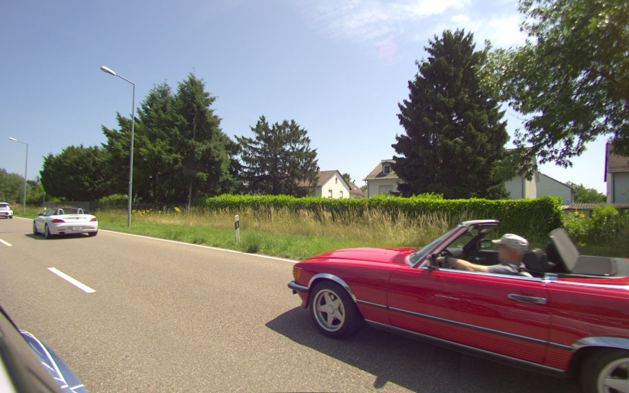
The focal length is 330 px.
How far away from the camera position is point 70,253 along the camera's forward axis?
9.05m

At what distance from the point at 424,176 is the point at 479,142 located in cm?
411

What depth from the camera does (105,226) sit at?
519 inches

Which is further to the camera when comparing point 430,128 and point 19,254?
point 430,128

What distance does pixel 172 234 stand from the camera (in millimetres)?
13389

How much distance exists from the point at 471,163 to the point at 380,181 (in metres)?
28.1

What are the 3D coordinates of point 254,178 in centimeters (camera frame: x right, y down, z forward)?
(-798, -229, 4705)

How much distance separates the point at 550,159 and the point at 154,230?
16.5m

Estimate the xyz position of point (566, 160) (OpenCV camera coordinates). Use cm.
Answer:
(792, -104, 1006)

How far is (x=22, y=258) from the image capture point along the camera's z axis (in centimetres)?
827

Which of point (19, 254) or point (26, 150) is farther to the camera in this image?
point (26, 150)

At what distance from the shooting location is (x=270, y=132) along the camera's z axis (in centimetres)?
4797

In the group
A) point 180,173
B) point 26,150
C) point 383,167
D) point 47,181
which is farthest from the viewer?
point 47,181

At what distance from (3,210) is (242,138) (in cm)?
2819

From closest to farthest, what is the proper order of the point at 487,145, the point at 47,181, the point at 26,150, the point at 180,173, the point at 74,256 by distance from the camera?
the point at 74,256, the point at 487,145, the point at 180,173, the point at 26,150, the point at 47,181

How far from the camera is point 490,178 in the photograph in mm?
22332

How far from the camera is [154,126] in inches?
1536

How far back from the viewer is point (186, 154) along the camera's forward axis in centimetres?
3358

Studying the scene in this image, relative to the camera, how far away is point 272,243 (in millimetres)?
10325

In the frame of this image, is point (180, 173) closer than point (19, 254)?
No

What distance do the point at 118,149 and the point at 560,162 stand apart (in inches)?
1458

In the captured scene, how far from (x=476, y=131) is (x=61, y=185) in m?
58.9

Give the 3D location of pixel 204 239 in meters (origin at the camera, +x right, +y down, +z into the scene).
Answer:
(-3.81, 1.57, 11.90)
